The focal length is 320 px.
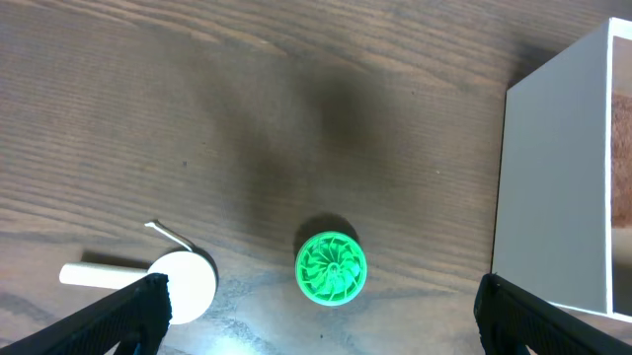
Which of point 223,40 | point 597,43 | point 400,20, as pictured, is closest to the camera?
point 597,43

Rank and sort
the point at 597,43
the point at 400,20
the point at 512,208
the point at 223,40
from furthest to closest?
1. the point at 400,20
2. the point at 223,40
3. the point at 512,208
4. the point at 597,43

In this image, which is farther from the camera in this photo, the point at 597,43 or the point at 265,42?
the point at 265,42

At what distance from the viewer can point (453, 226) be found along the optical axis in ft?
0.89

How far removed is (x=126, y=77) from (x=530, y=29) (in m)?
0.39

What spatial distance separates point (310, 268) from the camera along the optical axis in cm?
22.6

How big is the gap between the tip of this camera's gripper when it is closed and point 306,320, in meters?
0.17

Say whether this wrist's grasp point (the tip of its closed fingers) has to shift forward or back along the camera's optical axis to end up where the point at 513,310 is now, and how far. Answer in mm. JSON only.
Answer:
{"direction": "back", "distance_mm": 22}

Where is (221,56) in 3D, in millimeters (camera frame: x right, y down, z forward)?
(-85, -107, 280)

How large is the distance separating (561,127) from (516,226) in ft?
0.26

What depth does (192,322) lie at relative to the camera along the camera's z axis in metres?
0.23

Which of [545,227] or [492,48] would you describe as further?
[492,48]

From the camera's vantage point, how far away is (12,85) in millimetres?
257

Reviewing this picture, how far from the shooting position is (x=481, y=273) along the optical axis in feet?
0.87

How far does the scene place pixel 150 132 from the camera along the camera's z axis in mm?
260

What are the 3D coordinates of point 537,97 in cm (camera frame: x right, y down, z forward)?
(17.8, -6.6, 25.8)

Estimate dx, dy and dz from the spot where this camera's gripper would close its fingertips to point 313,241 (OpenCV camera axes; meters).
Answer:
(-0.003, 0.012, 0.136)

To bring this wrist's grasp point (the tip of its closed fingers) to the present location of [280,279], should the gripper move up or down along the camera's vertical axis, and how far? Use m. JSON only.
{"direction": "down", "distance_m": 0.044}

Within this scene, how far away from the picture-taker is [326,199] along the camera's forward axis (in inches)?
10.36

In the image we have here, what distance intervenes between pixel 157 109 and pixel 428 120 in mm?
233

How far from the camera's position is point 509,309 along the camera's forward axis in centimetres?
7.4

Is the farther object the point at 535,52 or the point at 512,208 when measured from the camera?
the point at 535,52

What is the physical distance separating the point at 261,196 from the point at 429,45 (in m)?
0.21

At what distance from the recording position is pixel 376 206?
0.874ft

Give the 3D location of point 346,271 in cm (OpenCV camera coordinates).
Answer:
(2.0, 6.6, 22.7)

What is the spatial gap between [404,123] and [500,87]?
0.347 feet

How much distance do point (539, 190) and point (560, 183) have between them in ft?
0.06
